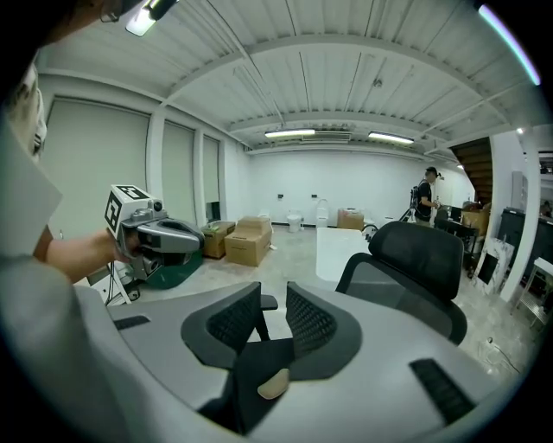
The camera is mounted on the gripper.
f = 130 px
Say the depth of pixel [165, 142].
A: 98 centimetres
B: 166 centimetres
C: 279 centimetres
B
does pixel [346, 276] sit further than 85 centimetres away from the lens
A: Yes
B: No
B
How far does the camera sit from pixel [200, 252]?
A: 194 centimetres
B: 438 centimetres
C: 291 centimetres
A
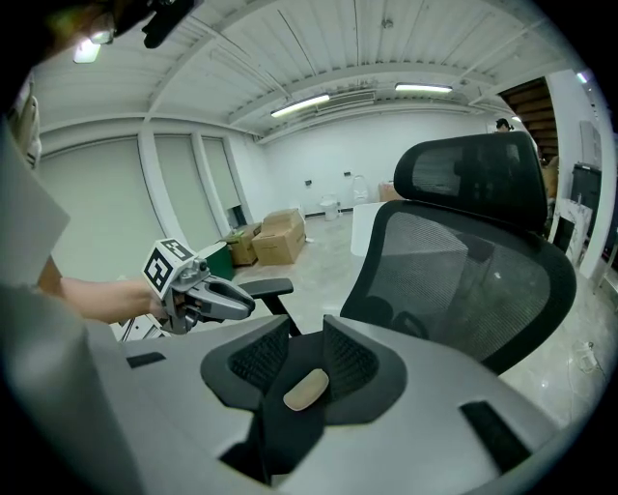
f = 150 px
Say the depth of pixel [372, 160].
A: 332 centimetres
B: 155 centimetres
A
does pixel [234, 218] sit further than 210 centimetres away from the lens
A: Yes
B: No
A
How far does the camera sit from pixel [225, 286]?
A: 33 centimetres
B: 24 centimetres
B
